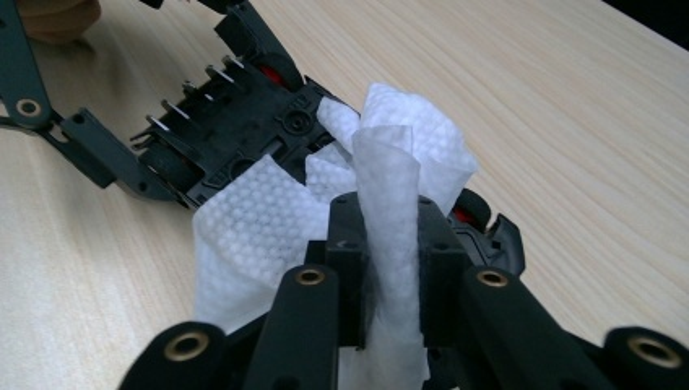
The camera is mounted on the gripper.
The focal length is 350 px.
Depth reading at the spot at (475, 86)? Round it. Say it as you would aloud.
Nine inches.
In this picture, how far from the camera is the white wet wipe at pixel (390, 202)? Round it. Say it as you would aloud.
Three inches.
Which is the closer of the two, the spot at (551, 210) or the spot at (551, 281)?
The spot at (551, 281).
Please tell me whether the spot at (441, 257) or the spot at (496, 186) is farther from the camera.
The spot at (496, 186).
